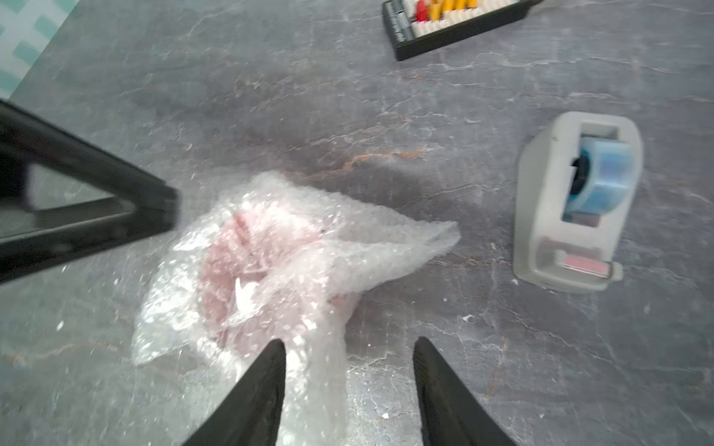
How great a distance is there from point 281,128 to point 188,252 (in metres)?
0.177

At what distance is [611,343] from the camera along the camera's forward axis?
180 mm

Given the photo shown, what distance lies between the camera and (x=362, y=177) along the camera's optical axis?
25.2cm

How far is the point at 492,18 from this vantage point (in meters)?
0.264

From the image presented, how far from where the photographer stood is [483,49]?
26.8 centimetres

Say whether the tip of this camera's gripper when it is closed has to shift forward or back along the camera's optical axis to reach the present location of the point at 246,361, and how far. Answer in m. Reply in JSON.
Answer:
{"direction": "forward", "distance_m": 0.045}

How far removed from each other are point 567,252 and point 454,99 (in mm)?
165

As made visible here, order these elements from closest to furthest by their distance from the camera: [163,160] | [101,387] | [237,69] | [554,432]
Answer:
[554,432]
[101,387]
[163,160]
[237,69]

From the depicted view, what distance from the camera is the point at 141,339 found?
0.141 meters

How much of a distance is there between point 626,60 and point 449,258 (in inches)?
9.74

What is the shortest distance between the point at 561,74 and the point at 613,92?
0.147ft

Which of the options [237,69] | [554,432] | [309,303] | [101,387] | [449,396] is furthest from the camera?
[237,69]

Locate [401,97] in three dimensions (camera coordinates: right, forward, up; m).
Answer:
(0.055, 0.270, 0.120)

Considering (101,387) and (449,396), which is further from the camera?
(101,387)

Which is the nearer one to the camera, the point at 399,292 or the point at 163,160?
the point at 399,292

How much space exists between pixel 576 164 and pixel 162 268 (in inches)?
11.12

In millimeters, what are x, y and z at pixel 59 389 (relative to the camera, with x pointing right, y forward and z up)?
(-288, 247, -160)

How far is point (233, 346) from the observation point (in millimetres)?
141

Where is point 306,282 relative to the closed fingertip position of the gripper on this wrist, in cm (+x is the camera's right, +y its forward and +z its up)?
(-2.5, 4.2, 1.7)

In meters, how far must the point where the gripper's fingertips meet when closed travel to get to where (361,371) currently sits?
0.128

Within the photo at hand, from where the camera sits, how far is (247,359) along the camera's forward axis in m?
0.140

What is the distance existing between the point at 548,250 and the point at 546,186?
0.141 feet

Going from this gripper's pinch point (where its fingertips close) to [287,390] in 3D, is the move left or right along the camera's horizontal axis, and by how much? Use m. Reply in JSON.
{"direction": "left", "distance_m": 0.033}

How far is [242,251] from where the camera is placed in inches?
6.07

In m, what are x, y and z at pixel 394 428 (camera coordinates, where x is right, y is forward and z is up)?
(0.033, 0.189, -0.150)

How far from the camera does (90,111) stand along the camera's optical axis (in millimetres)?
360

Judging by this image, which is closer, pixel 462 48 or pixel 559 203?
pixel 559 203
